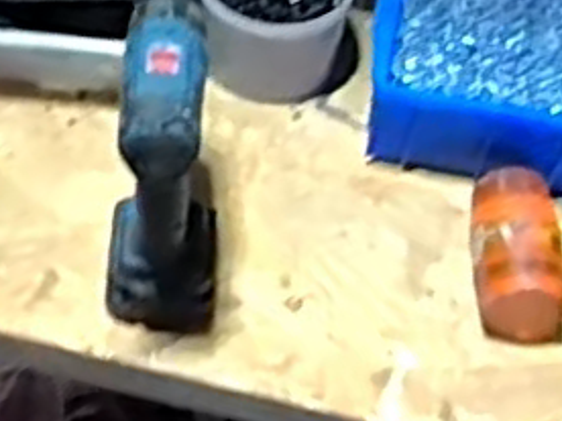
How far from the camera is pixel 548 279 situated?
0.806 meters

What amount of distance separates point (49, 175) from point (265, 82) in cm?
17.8

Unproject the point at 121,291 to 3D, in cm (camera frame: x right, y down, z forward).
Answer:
(-10.6, 5.4, 79.8)

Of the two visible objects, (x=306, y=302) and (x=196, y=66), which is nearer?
(x=196, y=66)

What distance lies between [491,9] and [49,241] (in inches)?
14.88

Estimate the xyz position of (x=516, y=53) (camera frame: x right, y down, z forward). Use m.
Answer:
(0.174, -0.117, 0.914)

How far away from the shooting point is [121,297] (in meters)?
0.802

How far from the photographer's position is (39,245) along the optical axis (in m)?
0.859

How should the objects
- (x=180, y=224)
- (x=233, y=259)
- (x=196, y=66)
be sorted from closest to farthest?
(x=196, y=66), (x=180, y=224), (x=233, y=259)

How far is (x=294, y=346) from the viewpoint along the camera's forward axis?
82.1 centimetres

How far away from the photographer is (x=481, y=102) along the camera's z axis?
33.64 inches

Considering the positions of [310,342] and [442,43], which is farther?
[442,43]

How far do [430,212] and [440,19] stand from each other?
14.7 cm

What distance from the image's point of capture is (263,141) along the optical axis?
92.6 centimetres

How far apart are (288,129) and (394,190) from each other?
94 mm

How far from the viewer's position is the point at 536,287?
2.623 ft

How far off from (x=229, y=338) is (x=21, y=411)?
575 mm

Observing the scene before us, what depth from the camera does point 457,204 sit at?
909 millimetres

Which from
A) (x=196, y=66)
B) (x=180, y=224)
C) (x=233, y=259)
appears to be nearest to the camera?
(x=196, y=66)

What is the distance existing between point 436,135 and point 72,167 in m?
0.273

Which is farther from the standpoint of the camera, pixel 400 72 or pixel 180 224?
pixel 400 72

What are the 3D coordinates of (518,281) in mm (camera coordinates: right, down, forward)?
(155, 47, 808)

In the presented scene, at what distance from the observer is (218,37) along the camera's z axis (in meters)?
0.901
